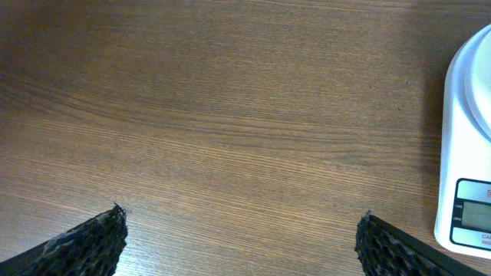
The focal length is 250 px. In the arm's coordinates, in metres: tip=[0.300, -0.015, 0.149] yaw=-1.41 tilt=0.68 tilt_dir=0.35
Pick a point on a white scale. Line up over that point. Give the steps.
White scale: at (462, 225)
Going straight down, the gripper lands at: (268, 205)
Gap right in the image ~ 0.162 m
Gap up in the image ~ -0.013 m
Image right, in the arm's axes = (cos(yaw), sin(yaw)) = (cos(-1.41), sin(-1.41)) = (0.160, -0.987)
Image up, in the arm's axes = (-sin(yaw), cos(yaw)) = (0.987, 0.160)
Move = gap right * image right + gap up * image up = 0.162 * (0.160, -0.987) + (-0.013) * (0.987, 0.160) = (0.013, -0.162) m
New position = tip + move = (0.300, -0.015) + (0.013, -0.162) = (0.313, -0.177) m
Distance to move = sqrt(0.013**2 + (-0.162)**2) = 0.163 m
Lined up to begin with (within 0.02 m)? 0.163 >= 0.02, so no
